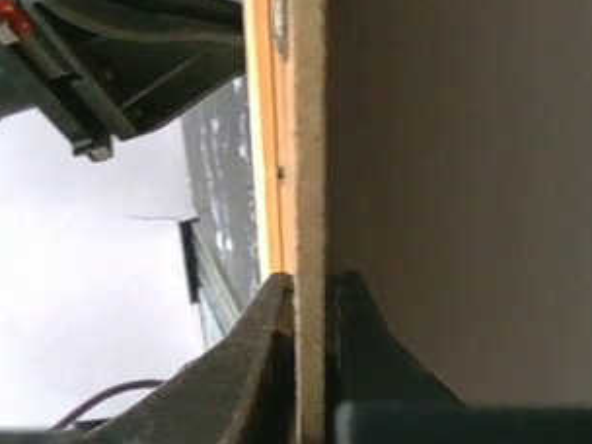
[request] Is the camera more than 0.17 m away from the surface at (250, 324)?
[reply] no
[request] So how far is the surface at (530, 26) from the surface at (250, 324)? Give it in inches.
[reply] 4.6
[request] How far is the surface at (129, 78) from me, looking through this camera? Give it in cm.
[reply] 38.3
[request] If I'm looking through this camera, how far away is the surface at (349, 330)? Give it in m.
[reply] 0.111
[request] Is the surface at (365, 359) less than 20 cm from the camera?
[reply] yes
